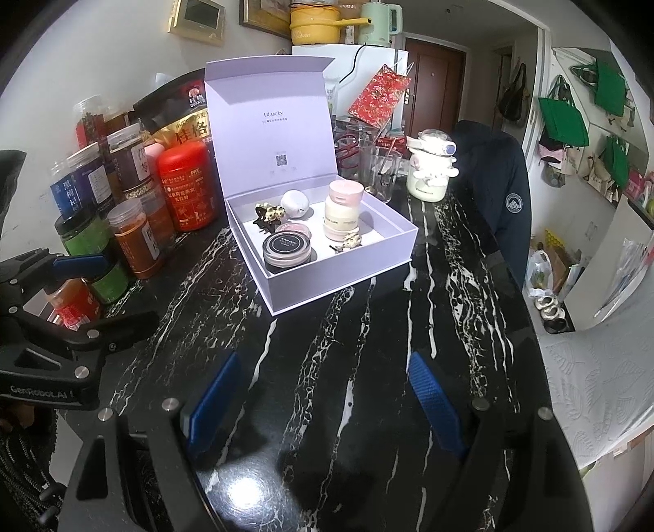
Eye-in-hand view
Question: Does the surface at (425, 308) lie farther from the camera than the surface at (407, 379)?
(1) No
(2) Yes
Answer: 2

Question: Give me the depth of the surface at (392, 407).
(1) 8.5 in
(2) 5.2 in
(3) 3.2 in
Answer: 1

Question: Please determine how far apart the surface at (467, 107) and the surface at (148, 182) are.
(1) 96.7 in
(2) 59.6 in
(3) 156.8 in
Answer: 3

Question: Which one's nearer, the surface at (467, 107) or the surface at (176, 267)?
(1) the surface at (176, 267)
(2) the surface at (467, 107)
Answer: 1

Question: From where this photo was taken, how far away is the surface at (144, 376)?
(1) 8.7 in
(2) 2.5 in
(3) 1.3 in
(4) 4.6 in
Answer: 1

Question: distance from camera to the surface at (148, 182)?
(1) 12.3 in
(2) 7.0 in
Answer: 1

Question: If you measured straight from the surface at (407, 379) to the surface at (144, 376) with a ruler, what would you get?
(1) 11.6 in
(2) 5.6 in
Answer: 1

